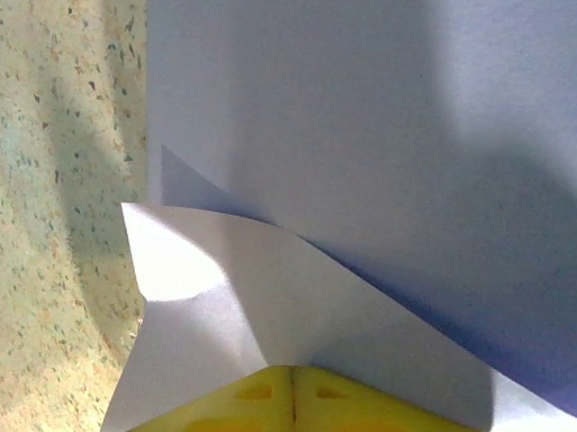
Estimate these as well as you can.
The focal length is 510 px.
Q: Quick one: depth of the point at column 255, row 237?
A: Approximately 9 centimetres
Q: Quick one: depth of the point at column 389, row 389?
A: Approximately 8 centimetres
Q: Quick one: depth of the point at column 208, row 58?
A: Approximately 9 centimetres
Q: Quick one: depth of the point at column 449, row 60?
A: Approximately 6 centimetres
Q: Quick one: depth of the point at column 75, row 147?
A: Approximately 13 centimetres
